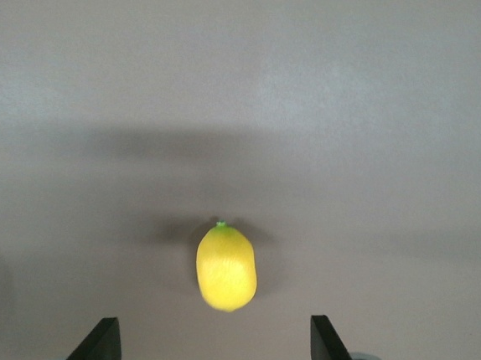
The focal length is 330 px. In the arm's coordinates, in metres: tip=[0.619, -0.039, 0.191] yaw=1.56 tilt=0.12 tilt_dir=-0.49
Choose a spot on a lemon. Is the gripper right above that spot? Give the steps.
Lemon: at (224, 254)
Going straight down, the gripper lands at: (235, 218)
Error right in the image ≈ -0.007 m
Error up in the image ≈ -0.019 m
Image right, in the arm's axes = (cos(yaw), sin(yaw)) = (cos(1.56), sin(1.56)) = (0.011, 1.000)
Image up, in the arm's axes = (-sin(yaw), cos(yaw)) = (-1.000, 0.011)
Move = error right × image right + error up × image up = -0.007 × (0.011, 1.000) + (-0.019) × (-1.000, 0.011) = (0.019, -0.007) m
Target = tip + move = (0.619, -0.039) + (0.019, -0.007) = (0.638, -0.046) m
Length of the move = √(0.019² + (-0.007)²) = 0.02025 m
Lined up (within 0.02 m)? 0.02025 ≥ 0.02, so no
